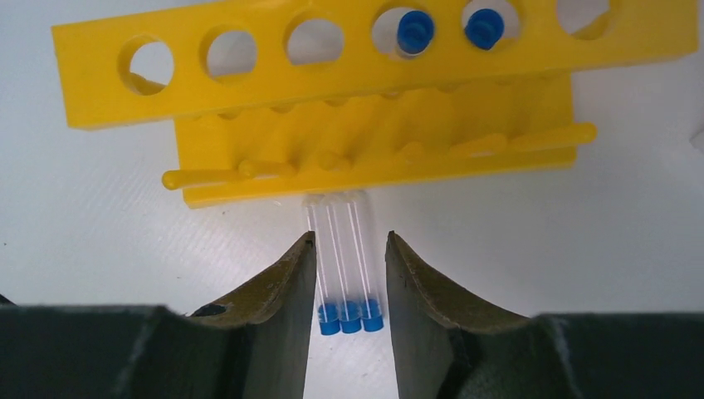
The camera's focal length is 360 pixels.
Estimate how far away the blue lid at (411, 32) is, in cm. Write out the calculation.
Physical size: about 1.3 cm
Edge pixels: (397, 32), (433, 32)
Size in pixels = 433 - 397 = 36 px
Distance from the camera = focal length * physical size / size in pixels = 360 * 1.3 / 36 = 13.0 cm
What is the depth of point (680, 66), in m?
0.205
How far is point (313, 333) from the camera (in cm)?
22.9
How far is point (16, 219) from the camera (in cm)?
23.6
